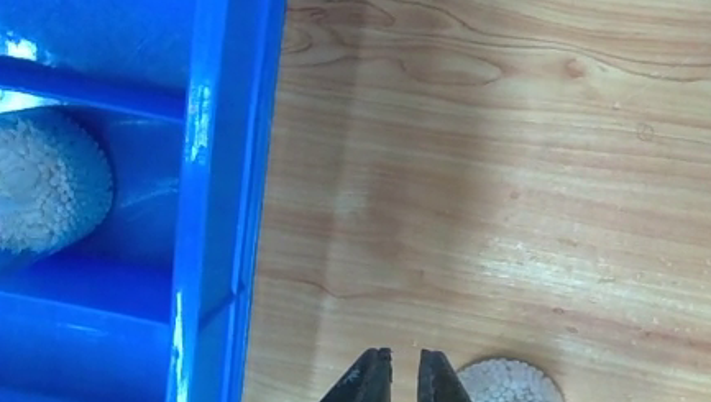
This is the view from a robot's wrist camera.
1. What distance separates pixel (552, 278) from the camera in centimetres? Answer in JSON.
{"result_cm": 32.2}
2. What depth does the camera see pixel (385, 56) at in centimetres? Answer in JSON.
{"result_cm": 31.9}
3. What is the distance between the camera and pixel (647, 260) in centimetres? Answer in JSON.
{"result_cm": 31.3}
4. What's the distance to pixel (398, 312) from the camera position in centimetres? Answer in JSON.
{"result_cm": 33.9}
